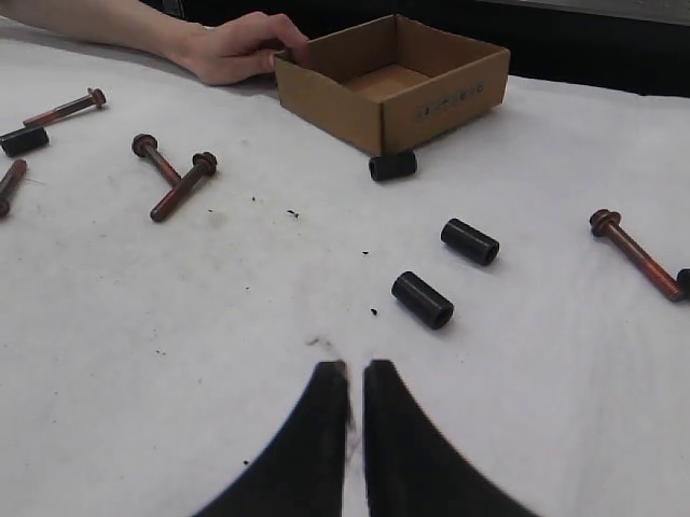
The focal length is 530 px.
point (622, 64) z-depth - 55 centimetres.
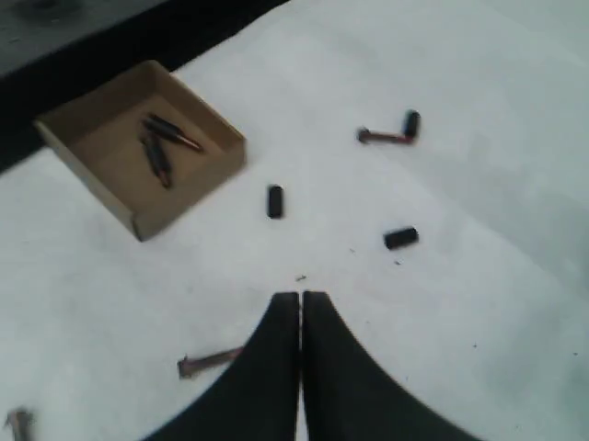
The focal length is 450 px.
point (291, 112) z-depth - 60 centimetres.
